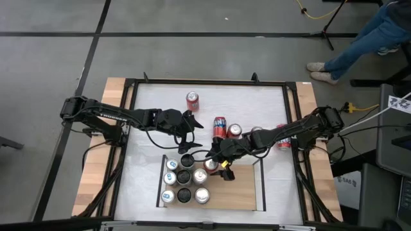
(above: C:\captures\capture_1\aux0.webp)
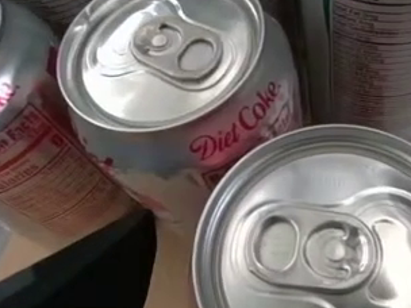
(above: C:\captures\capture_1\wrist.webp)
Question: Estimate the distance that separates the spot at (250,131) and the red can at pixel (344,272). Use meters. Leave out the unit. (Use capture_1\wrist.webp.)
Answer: 0.042

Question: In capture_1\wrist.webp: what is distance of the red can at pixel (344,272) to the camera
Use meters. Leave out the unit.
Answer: 0.080

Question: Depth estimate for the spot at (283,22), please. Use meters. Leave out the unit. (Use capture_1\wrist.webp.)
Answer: 0.165

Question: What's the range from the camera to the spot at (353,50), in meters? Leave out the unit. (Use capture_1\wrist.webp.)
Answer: 0.127

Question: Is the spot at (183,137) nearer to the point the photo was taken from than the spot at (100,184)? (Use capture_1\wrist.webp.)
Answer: yes

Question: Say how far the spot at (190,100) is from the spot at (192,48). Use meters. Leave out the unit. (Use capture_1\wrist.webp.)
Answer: 0.015

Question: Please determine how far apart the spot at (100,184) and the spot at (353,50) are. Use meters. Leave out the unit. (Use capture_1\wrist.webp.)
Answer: 0.106

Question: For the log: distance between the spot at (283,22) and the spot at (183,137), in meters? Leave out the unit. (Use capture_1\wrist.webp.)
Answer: 0.085

